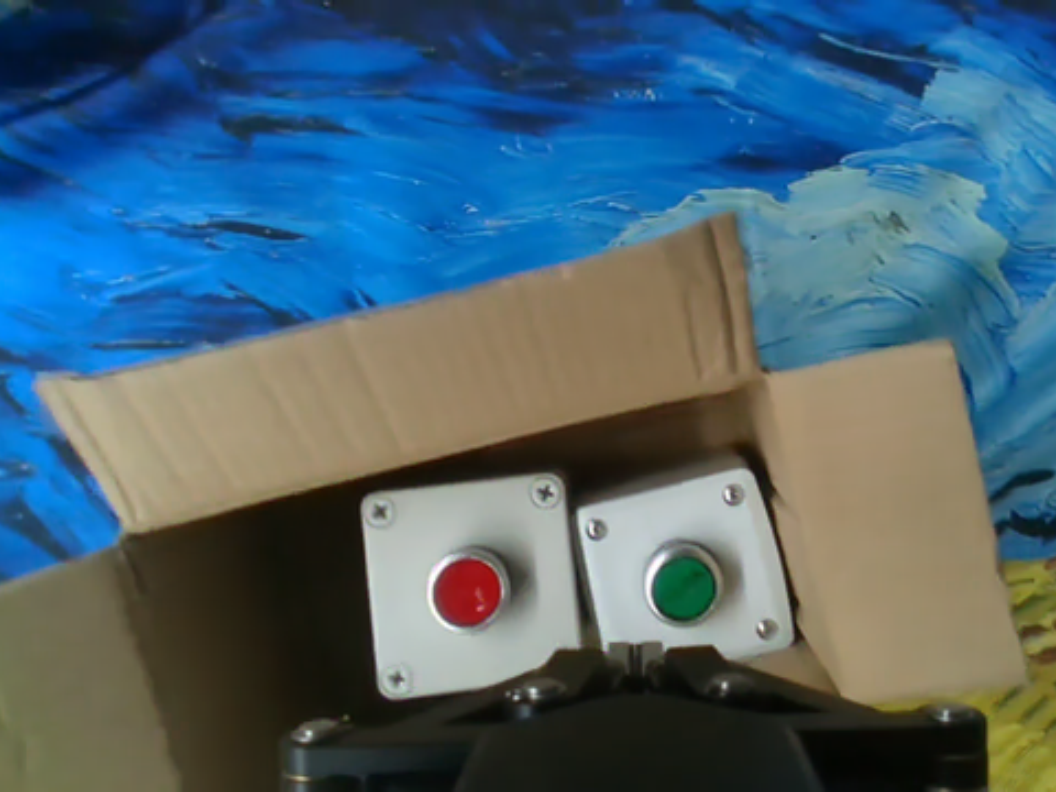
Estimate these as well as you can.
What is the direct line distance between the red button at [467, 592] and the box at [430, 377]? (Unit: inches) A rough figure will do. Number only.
4
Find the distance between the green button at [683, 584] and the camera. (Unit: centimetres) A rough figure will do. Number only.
36
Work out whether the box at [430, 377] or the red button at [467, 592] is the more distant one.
red button
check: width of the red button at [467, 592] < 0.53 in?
No
